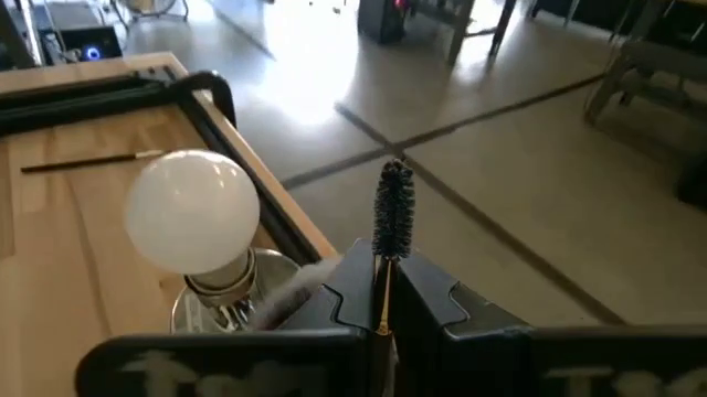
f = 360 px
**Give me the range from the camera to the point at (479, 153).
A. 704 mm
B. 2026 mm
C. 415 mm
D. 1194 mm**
B

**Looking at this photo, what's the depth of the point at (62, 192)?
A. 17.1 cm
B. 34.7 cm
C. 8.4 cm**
B

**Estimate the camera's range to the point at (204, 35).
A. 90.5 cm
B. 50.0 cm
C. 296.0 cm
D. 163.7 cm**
C

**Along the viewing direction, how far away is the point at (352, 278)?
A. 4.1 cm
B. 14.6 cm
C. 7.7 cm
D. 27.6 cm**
C

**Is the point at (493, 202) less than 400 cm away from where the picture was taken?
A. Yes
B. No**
A

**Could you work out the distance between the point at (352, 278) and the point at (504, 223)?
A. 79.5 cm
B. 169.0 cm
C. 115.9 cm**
B

